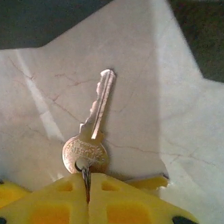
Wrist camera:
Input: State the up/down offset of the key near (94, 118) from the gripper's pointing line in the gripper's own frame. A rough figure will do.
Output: up 2 cm
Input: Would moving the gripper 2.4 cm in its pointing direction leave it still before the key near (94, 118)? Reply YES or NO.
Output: NO
